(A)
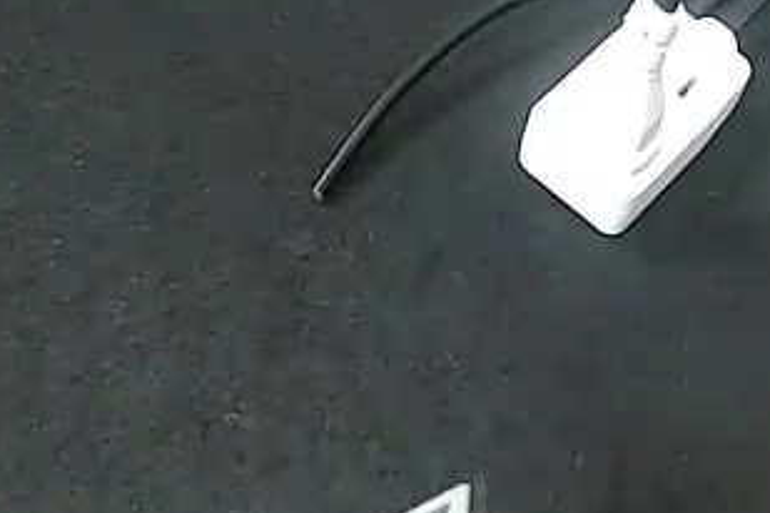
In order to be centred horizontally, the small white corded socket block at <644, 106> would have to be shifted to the left.
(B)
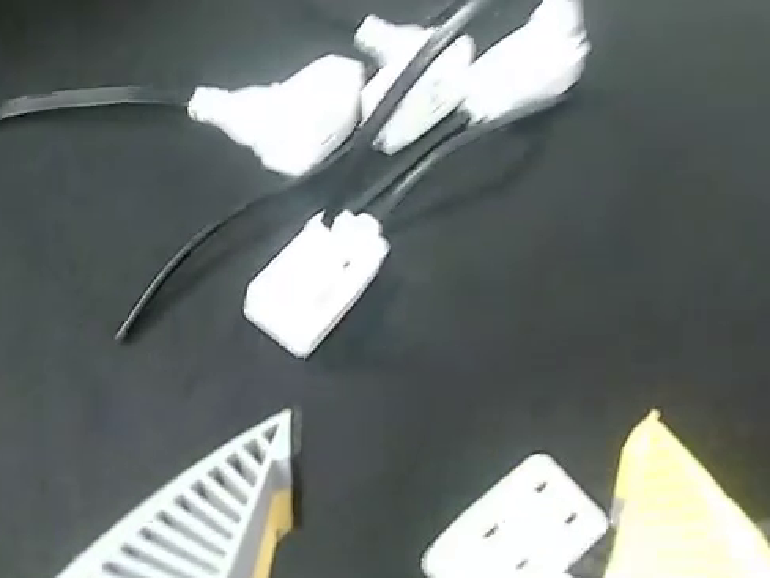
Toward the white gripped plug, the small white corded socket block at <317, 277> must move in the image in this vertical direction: up.
